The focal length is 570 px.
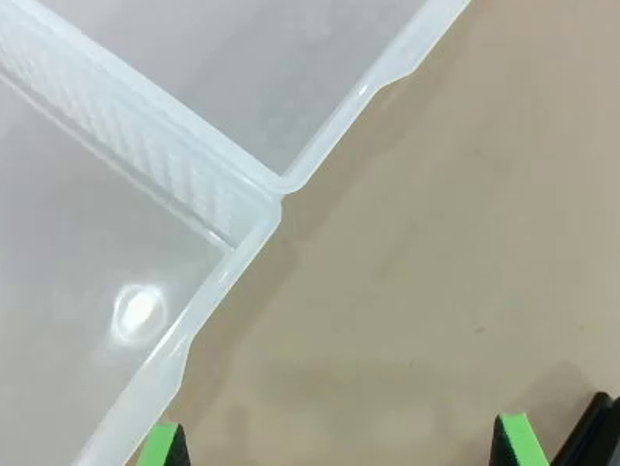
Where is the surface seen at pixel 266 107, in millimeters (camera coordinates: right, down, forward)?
(-22, -62, 273)

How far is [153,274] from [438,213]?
140 mm

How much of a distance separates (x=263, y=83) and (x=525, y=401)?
20.7cm

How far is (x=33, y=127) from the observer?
0.256 m

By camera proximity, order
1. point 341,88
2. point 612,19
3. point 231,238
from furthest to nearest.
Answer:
point 612,19 → point 341,88 → point 231,238

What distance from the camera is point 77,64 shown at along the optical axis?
0.658 ft

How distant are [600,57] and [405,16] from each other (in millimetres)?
130

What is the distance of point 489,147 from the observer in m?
0.289

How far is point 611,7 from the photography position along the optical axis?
0.323 m

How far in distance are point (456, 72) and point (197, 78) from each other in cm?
13.8

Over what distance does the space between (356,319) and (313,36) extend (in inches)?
5.76

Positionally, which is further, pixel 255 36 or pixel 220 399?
pixel 255 36

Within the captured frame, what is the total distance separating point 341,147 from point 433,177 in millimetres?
49

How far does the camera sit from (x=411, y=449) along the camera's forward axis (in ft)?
0.827

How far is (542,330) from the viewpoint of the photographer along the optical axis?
0.271 meters

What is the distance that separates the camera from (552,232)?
0.928 ft

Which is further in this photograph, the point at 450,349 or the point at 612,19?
the point at 612,19

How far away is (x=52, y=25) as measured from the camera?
0.188 metres

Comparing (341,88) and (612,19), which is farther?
(612,19)

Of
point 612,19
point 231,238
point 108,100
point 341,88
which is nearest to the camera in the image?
point 108,100

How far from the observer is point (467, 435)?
0.256 metres

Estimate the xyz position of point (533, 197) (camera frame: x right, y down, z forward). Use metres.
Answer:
(0.118, -0.020, 0.285)

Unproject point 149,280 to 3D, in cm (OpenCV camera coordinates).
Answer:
(-7.2, 2.1, 24.6)
